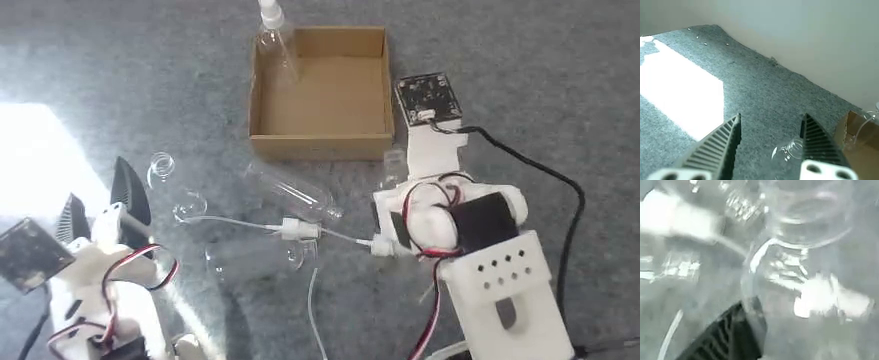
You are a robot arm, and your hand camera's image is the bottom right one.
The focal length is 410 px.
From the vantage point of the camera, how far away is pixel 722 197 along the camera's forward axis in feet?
0.835

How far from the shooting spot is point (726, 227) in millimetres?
254

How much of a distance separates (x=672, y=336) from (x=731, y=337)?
5.86 inches

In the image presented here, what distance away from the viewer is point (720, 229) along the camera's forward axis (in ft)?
0.832

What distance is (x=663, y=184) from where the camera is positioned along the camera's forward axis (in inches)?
10.35

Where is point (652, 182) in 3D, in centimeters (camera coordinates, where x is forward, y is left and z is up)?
(26.4, 6.4, 5.3)

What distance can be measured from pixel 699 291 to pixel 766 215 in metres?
0.060

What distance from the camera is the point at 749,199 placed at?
251 millimetres

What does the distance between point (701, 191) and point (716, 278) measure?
0.053 meters

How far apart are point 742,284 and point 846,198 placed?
0.080 meters

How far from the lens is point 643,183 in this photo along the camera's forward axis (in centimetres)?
26.6

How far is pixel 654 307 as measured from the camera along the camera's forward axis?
263 mm

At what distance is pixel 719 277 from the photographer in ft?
0.835

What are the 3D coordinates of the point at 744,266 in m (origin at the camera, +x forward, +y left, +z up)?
(0.242, 0.008, 0.002)

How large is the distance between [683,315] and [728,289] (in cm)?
3.1

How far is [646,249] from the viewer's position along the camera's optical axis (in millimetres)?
264

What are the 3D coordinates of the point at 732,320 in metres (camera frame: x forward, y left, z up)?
(0.128, 0.008, -0.015)
